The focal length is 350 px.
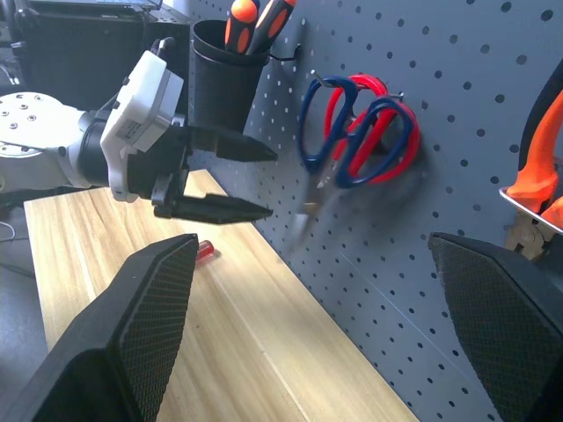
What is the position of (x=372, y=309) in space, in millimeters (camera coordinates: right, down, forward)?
(102, 105, 369)

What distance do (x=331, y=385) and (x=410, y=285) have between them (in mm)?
138

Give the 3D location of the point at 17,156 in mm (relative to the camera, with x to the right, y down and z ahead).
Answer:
(-181, -38, 237)

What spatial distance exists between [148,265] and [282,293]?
0.387 m

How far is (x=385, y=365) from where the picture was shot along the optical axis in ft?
1.216

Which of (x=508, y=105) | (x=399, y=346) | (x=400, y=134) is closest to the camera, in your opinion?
(x=508, y=105)

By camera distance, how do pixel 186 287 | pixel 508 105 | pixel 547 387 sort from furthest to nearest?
pixel 508 105 → pixel 186 287 → pixel 547 387

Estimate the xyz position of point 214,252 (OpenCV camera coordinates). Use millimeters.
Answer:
(-88, 58, 487)

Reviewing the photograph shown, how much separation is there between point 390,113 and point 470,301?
0.696 ft

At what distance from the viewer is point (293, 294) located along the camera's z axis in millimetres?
451

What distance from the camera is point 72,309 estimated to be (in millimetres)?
387

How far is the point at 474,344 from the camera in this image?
0.082m

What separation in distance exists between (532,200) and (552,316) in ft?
0.498

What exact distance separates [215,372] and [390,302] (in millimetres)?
192

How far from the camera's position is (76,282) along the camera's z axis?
41.8cm

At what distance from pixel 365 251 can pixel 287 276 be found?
0.485 feet

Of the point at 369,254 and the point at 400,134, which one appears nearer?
the point at 400,134

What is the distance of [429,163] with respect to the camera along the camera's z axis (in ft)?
0.868

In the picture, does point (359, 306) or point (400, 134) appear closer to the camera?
point (400, 134)

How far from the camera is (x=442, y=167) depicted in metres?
0.258

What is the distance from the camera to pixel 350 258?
1.243 ft

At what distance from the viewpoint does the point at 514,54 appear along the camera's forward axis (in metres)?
0.205

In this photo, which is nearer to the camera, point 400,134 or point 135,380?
point 135,380
